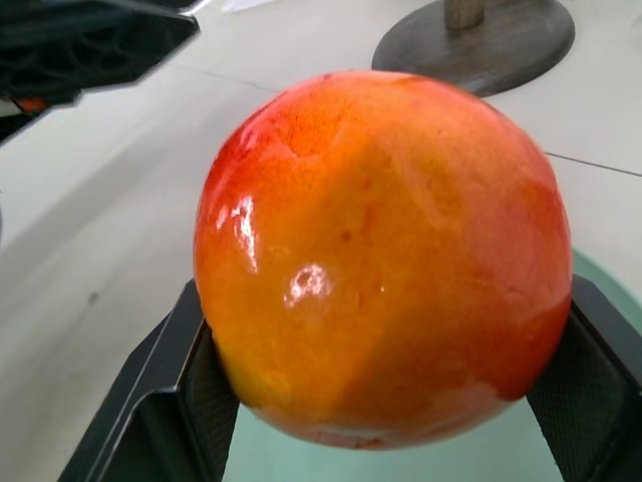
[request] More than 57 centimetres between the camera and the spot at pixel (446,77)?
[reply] no
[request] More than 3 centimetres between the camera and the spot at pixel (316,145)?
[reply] yes
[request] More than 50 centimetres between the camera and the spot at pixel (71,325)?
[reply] no
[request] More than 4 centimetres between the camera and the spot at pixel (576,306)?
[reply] yes
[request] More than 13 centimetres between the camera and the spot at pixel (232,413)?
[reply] no
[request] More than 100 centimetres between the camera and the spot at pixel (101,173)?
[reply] no
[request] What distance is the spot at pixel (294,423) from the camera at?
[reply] The spot at pixel (294,423) sits about 6.0 centimetres away.
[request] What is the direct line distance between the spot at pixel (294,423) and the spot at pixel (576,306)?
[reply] I'd say 5.1 centimetres.
